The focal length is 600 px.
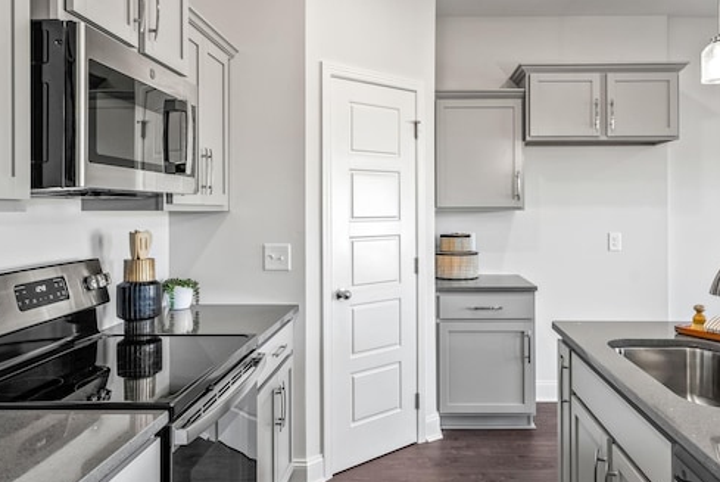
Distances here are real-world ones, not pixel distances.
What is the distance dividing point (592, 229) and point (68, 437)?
12.0 feet

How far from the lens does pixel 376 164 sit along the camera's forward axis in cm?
315

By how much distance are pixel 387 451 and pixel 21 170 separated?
8.05 feet

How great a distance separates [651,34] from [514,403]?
266cm

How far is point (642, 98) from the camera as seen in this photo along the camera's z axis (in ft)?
12.2

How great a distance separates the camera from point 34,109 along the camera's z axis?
54.4 inches

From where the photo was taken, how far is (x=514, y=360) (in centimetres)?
357

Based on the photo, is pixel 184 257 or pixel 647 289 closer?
pixel 184 257

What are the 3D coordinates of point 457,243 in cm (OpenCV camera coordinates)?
(62, 2, 383)

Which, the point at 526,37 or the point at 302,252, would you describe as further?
the point at 526,37

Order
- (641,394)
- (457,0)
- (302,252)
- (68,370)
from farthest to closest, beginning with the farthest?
(457,0) → (302,252) → (68,370) → (641,394)

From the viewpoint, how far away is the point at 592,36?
13.4 ft

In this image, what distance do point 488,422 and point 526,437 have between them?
0.81ft

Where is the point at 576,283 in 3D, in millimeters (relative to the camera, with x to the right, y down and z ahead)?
(1506, 297, 4142)

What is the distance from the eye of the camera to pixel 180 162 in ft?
6.66

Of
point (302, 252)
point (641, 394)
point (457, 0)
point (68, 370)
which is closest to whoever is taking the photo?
point (641, 394)

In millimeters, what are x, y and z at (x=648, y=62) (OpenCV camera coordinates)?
(1813, -1119, 3662)

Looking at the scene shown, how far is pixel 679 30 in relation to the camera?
13.4ft

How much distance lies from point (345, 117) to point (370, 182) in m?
0.36

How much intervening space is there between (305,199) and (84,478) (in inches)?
77.6

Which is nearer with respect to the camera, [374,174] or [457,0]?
[374,174]

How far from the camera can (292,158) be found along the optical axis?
2897mm

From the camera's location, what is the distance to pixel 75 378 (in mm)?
1650
